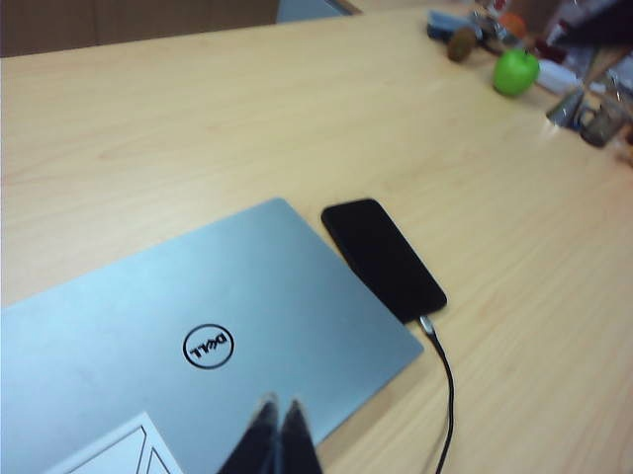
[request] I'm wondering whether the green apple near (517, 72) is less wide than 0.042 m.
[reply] no
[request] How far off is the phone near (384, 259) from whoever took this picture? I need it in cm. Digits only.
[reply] 49.2
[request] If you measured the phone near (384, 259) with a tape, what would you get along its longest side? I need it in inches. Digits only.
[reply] 6.4
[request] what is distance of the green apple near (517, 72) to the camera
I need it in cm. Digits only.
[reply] 81.9
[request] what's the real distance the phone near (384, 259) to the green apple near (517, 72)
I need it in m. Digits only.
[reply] 0.541
